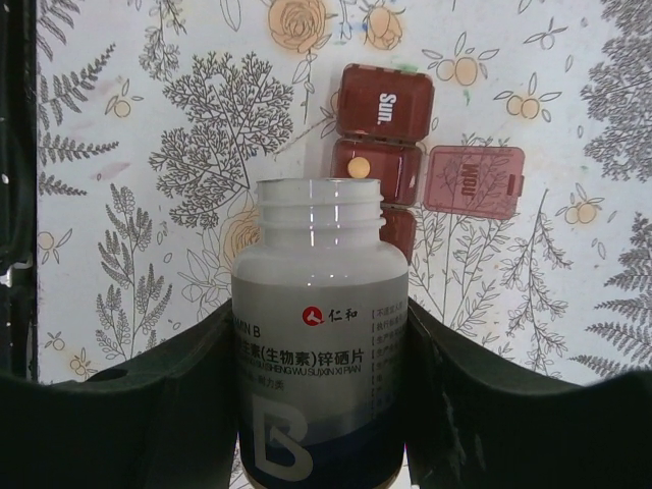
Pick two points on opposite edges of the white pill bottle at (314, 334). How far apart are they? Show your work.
True size ~ 4.4 cm
Edges: (235, 334), (403, 334)
Size in the image = 403 - 235 = 168 px
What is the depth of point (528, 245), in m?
0.203
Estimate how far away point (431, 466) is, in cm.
9.3
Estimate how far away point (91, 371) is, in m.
0.200
